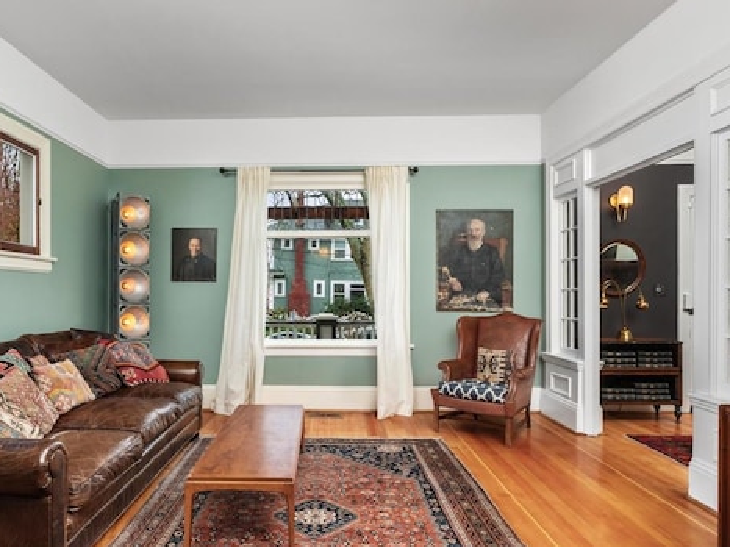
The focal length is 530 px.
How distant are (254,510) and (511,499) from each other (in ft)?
4.95

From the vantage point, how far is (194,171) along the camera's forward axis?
5.46 metres

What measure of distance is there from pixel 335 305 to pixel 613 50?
3350 mm

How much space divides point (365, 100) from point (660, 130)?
2.44 m

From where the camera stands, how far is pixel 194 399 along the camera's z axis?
395cm

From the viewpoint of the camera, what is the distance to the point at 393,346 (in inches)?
209

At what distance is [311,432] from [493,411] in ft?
5.03

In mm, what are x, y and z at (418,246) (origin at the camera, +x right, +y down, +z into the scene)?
(541, -279, 5558)

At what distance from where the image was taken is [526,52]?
4.16m

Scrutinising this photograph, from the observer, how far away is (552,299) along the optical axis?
211 inches

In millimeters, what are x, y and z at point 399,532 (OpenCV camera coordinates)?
(170, 1303, 2612)

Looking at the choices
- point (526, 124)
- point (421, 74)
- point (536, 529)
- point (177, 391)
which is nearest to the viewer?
point (536, 529)

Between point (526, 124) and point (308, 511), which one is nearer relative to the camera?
point (308, 511)

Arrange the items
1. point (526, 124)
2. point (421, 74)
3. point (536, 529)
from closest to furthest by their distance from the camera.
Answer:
1. point (536, 529)
2. point (421, 74)
3. point (526, 124)

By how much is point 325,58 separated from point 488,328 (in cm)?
284

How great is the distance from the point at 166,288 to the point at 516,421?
3.74 m

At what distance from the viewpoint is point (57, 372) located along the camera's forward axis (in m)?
3.21

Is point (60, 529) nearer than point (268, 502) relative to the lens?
Yes

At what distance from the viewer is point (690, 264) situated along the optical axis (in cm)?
593

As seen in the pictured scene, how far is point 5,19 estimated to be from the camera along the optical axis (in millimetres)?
3334

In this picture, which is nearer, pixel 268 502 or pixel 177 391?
pixel 268 502

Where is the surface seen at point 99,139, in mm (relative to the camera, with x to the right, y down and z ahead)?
(-2678, -1345, 5141)

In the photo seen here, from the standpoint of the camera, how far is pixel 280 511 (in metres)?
2.78
